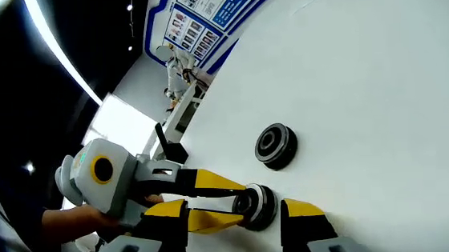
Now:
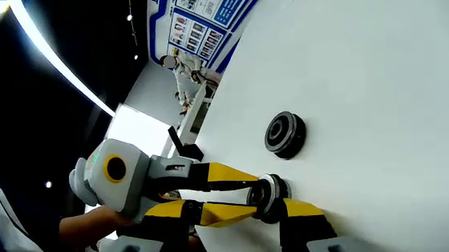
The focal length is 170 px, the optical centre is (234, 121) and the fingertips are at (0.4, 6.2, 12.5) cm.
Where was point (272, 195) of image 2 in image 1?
[260, 204]
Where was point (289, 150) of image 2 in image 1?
[279, 162]
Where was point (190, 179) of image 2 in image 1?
[177, 184]
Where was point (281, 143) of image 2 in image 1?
[272, 154]
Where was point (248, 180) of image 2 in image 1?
[235, 188]
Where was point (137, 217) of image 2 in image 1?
[122, 219]
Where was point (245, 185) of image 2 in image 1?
[232, 193]
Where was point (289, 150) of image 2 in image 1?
[280, 161]
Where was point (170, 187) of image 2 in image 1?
[156, 190]
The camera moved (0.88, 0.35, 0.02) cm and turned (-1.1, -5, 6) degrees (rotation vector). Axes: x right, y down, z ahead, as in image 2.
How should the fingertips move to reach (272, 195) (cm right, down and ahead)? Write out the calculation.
In image 1: (260, 204)
Lens distortion: small
Without the rotation = (260, 204) rotated by (1.1, 5, -6) degrees = (284, 198)
Parallax in x = 284 − 272 = 12 px
Pixels from centre = 284 − 234 = 50 px
Depth = (focal length × move right − pixels from centre × move ahead) ÷ parallax = (170 × 0.88 − 50 × 0.02) ÷ 12 = (149.6 − 1) ÷ 12 = 148.6 ÷ 12 = 12.4 cm
Right of the camera ≈ 3.1 cm
Down from the camera ≈ 5.9 cm
Offset = (right, down, depth) − fingertips = (3.1, 5.9, 12.4) − (0.4, 6.2, 12.5) = (2.7, -0.3, -0.1) cm
Between the fingers? maybe
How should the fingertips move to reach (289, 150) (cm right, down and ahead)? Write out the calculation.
In image 1: (279, 162)
Lens distortion: small
Without the rotation = (279, 162) rotated by (1.1, 5, -6) degrees = (299, 154)
Parallax in x = 299 − 289 = 10 px
Pixels from centre = 299 − 234 = 65 px
Depth = (focal length × move right − pixels from centre × move ahead) ÷ parallax = (170 × 0.88 − 65 × 0.02) ÷ 10 = (149.6 − 1.3) ÷ 10 = 148.3 ÷ 10 = 14.8 cm
Right of the camera ≈ 5.0 cm
Down from the camera ≈ 2.7 cm
Offset = (right, down, depth) − fingertips = (5.0, 2.7, 14.8) − (0.4, 6.2, 12.5) = (4.6, -3.5, 2.3) cm
Between the fingers? no
